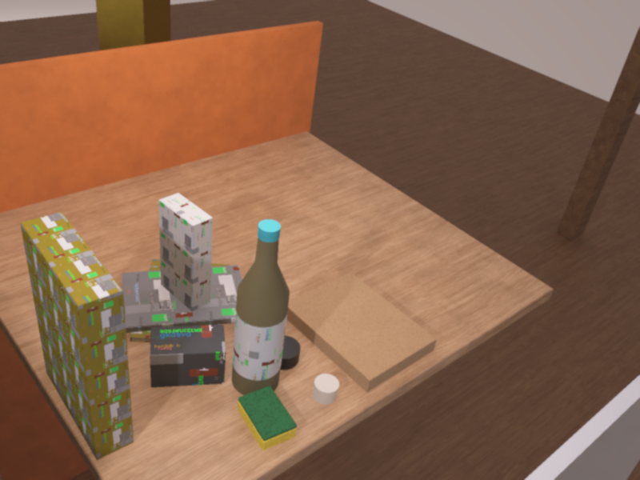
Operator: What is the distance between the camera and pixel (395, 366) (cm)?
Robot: 107.1
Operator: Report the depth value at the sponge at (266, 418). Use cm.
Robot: 95.0
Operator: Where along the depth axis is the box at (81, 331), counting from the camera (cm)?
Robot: 75.1
